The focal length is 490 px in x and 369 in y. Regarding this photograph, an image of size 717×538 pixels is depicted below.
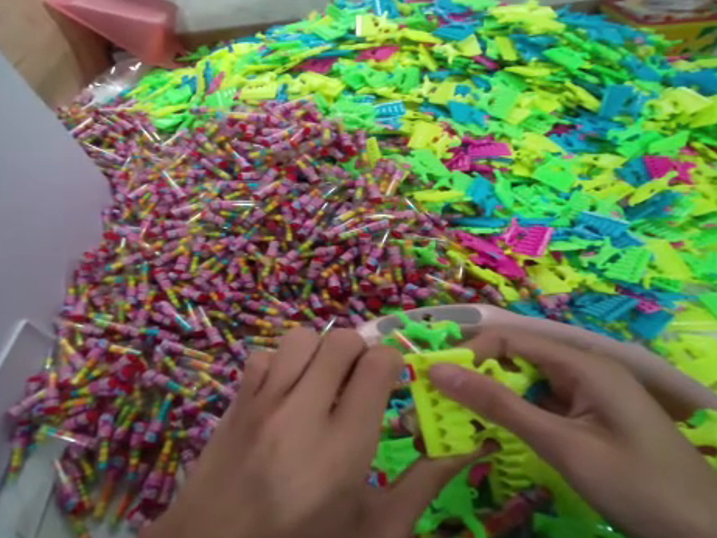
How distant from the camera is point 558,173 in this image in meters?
0.655

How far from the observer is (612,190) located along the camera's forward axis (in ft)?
2.118

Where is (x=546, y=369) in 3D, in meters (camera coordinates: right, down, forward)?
(0.080, 0.056, 0.237)

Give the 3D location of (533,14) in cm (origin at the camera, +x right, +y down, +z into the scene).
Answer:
(24.8, -48.4, 66.3)

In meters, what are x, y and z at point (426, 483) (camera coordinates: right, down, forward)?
(0.026, 0.115, 0.230)

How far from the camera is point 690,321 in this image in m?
0.569

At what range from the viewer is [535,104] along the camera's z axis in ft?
2.162

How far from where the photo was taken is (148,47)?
0.821 m

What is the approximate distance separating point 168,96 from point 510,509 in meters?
0.783

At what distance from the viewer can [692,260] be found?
0.614 meters

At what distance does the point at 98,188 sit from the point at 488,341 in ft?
1.873

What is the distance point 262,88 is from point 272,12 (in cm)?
48.2

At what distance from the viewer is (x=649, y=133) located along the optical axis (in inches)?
25.49

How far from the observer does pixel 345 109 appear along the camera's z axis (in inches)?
23.29

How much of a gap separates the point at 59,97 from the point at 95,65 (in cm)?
20.4

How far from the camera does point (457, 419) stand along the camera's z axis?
238 millimetres

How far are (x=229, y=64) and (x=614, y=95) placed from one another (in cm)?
56.1

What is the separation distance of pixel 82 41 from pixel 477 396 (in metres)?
1.047
